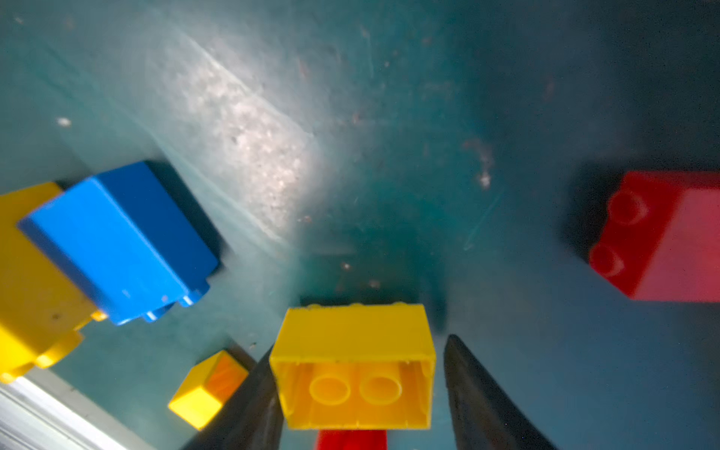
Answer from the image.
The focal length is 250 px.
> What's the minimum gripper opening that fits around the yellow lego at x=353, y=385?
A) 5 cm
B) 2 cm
A
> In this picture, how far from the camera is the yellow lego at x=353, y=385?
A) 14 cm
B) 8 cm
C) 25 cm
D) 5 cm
B
